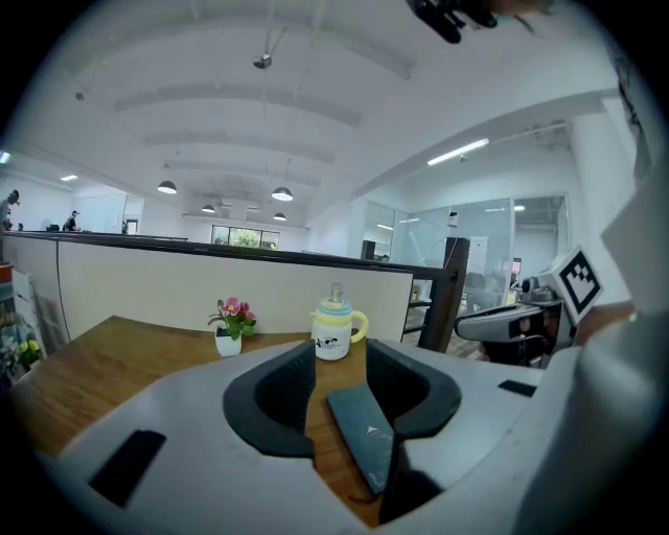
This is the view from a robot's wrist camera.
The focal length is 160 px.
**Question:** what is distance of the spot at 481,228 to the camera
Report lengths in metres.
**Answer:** 2.228 m, roughly.

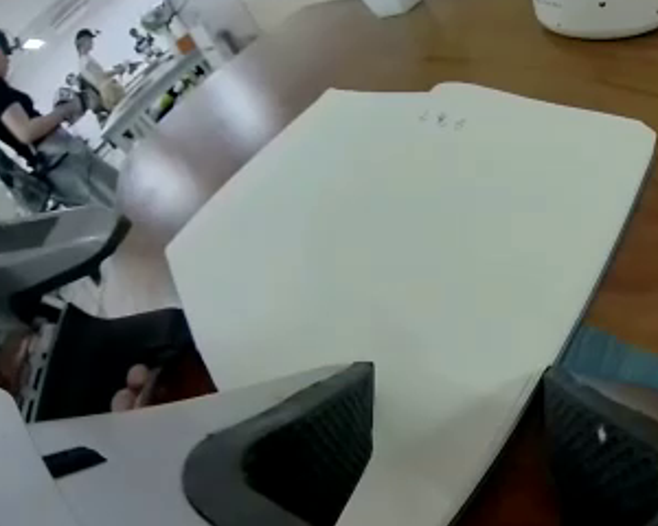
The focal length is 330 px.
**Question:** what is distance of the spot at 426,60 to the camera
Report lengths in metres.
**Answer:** 0.248 m, roughly.

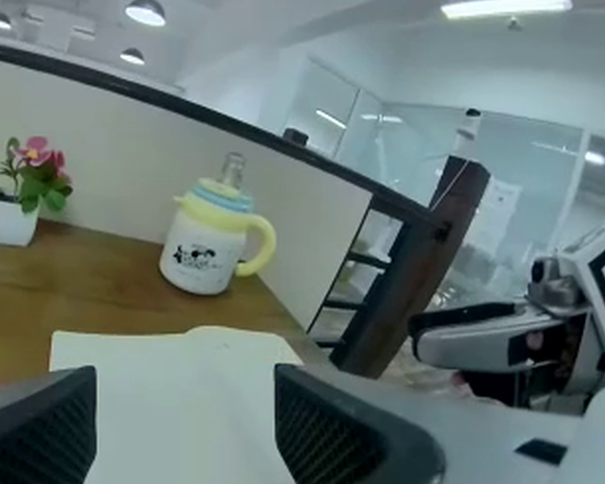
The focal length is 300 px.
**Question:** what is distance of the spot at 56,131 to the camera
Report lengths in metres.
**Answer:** 0.345 m, roughly.

